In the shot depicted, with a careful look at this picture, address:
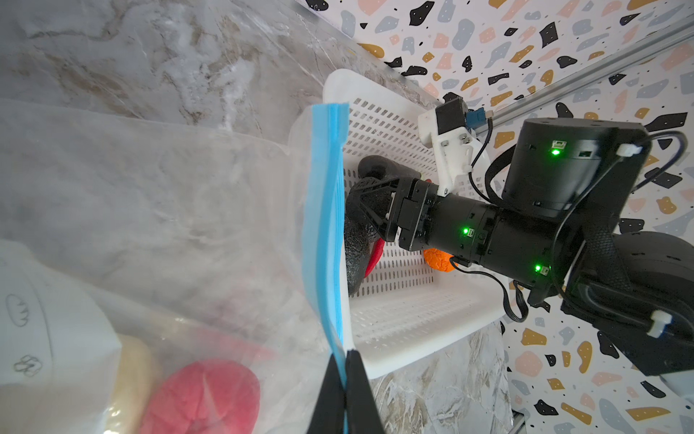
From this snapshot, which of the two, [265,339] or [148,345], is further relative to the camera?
[265,339]

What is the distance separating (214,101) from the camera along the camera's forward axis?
0.256m

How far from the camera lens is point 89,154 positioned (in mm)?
192

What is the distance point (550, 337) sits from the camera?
1.934 feet

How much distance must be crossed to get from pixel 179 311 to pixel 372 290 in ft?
0.775

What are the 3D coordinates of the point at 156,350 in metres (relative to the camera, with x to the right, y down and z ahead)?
(-0.153, 0.093, 0.200)

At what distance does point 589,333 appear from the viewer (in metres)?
0.540

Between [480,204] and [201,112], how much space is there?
0.286m

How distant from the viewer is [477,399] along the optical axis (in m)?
0.495

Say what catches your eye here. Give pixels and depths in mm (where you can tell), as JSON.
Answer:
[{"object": "zip-top bag", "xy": [169, 195], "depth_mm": 220}, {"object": "white label", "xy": [56, 300]}, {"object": "zipper", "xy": [325, 211]}]

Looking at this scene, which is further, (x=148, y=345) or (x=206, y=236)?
(x=206, y=236)

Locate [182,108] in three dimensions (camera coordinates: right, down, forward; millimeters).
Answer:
(-156, -109, 237)

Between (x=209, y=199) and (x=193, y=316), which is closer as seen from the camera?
(x=193, y=316)

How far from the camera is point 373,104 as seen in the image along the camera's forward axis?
0.274 m

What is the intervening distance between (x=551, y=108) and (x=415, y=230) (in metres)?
0.635

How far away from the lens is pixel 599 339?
530 millimetres

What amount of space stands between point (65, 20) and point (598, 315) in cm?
44.5

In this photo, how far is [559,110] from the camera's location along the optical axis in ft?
1.933
